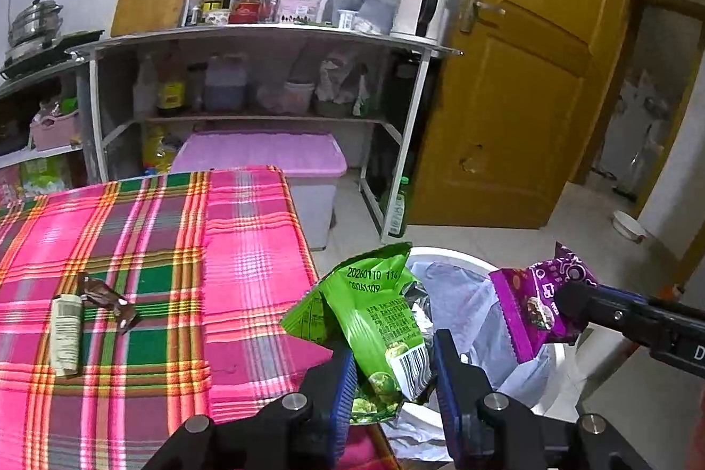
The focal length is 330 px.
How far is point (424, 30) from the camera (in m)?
0.759
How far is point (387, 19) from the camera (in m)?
0.887
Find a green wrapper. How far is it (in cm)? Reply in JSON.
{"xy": [380, 329], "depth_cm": 11.2}
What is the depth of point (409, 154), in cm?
120.4
